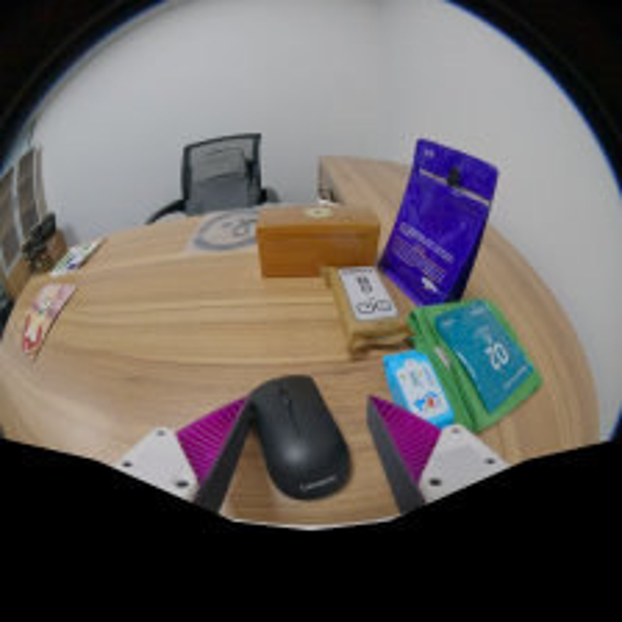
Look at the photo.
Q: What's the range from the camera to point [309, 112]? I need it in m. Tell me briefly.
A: Looks like 1.071 m.
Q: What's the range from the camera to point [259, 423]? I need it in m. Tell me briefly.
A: Looks like 0.168 m.
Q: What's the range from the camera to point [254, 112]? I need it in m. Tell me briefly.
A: Looks like 1.048 m.
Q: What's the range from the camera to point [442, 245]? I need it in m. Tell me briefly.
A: Looks like 0.243 m.
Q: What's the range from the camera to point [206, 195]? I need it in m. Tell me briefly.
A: Looks like 0.917 m.
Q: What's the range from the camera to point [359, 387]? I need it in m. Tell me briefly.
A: Looks like 0.214 m.
